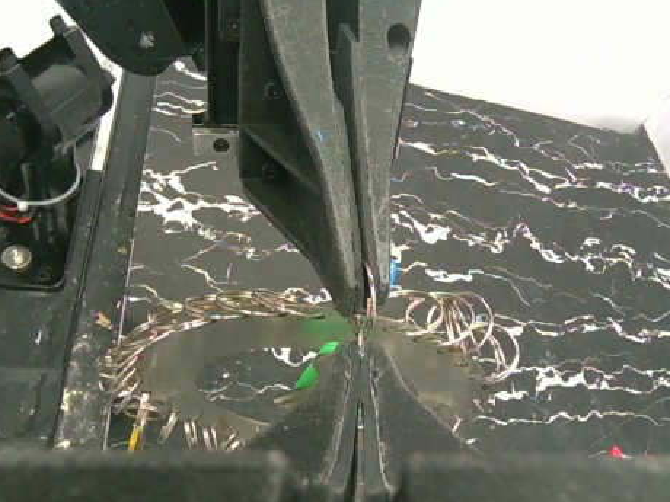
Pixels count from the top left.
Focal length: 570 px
Input: Tell me the distance from the viewpoint to the point at <277, 367>.
[A] 12.6 centimetres
[B] 6.5 centimetres
[C] 46.6 centimetres
[D] 24.2 centimetres
Output: [C] 46.6 centimetres
Input: what's the real distance the point at <310, 287> to the point at <277, 367>
[A] 8.5 centimetres
[B] 17.6 centimetres
[C] 36.2 centimetres
[D] 4.1 centimetres
Output: [A] 8.5 centimetres
Input: Verify: the point at <310, 287> has smaller depth from the camera than the point at <53, 351>.
[A] Yes
[B] No
Output: [B] No
Input: Next, the distance between the point at <324, 136> and the point at <104, 338>.
[A] 24.0 centimetres
[B] 16.1 centimetres
[C] 35.6 centimetres
[D] 10.8 centimetres
Output: [C] 35.6 centimetres
Input: What's the camera's distance to the point at <526, 140>?
[A] 74.5 centimetres
[B] 51.6 centimetres
[C] 35.8 centimetres
Output: [A] 74.5 centimetres
